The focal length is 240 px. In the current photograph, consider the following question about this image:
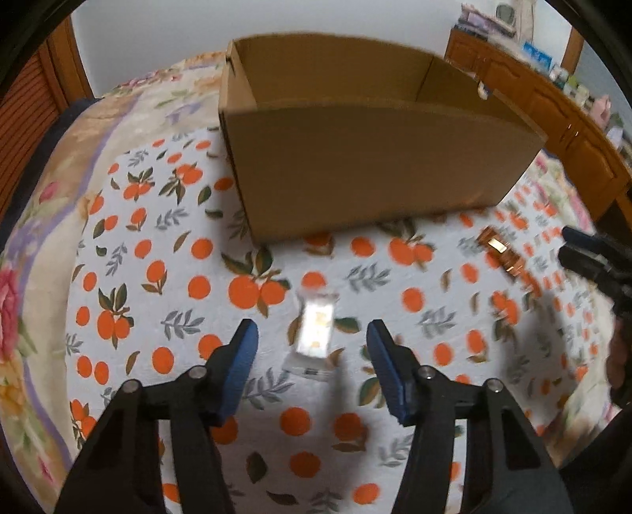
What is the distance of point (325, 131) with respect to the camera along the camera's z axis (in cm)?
11.1

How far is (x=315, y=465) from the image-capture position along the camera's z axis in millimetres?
123

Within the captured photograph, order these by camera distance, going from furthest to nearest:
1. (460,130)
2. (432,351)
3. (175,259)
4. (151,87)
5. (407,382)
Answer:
(151,87) → (175,259) → (432,351) → (460,130) → (407,382)

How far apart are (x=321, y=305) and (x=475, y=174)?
18.0 cm

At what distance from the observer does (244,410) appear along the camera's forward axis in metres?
0.139

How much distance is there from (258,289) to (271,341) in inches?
1.62

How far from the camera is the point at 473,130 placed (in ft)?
0.403

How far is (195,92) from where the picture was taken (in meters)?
0.421

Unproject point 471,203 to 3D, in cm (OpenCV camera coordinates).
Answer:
(17.6, -6.7, 22.5)

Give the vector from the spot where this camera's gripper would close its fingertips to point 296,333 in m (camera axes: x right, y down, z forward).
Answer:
(-0.012, 0.015, 0.038)

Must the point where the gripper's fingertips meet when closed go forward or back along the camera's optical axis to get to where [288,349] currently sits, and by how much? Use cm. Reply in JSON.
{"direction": "forward", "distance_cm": 3.2}

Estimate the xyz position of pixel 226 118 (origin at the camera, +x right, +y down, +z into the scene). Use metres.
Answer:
(-0.040, -0.066, 0.091)

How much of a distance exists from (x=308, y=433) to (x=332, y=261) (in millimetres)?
134

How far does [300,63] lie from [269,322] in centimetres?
31.8

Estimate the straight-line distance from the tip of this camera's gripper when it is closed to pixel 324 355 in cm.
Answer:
3.3

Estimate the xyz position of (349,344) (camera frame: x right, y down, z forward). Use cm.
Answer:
(2.6, 5.9, 16.7)

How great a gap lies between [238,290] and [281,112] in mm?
132

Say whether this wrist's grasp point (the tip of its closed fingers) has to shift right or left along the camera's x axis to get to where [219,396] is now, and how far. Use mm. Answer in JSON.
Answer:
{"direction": "left", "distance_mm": 31}

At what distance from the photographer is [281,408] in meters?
0.142

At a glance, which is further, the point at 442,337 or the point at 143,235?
the point at 143,235

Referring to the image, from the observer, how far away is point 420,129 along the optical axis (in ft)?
0.392

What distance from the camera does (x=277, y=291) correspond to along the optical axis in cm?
18.2

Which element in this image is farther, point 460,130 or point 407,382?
point 460,130

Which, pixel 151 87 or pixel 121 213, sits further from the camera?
pixel 151 87

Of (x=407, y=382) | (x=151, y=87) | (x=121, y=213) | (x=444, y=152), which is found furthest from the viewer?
(x=151, y=87)

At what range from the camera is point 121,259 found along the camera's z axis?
18.4 cm

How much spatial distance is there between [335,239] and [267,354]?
10.9 cm
